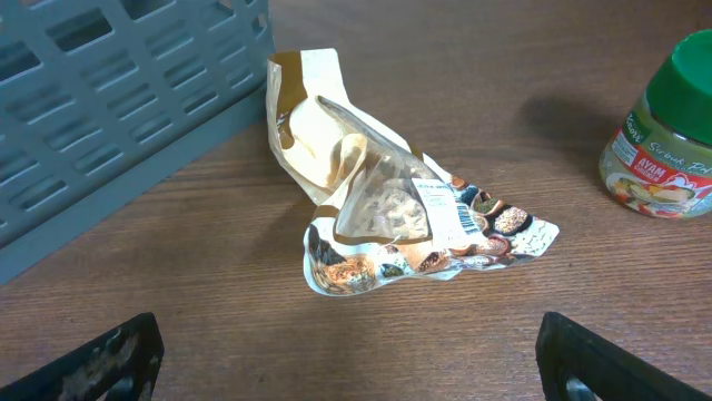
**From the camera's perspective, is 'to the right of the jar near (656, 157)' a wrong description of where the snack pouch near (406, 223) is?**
Yes.

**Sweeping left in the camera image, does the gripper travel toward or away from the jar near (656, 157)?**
Away from.

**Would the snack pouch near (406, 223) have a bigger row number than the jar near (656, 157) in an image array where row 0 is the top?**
Yes.

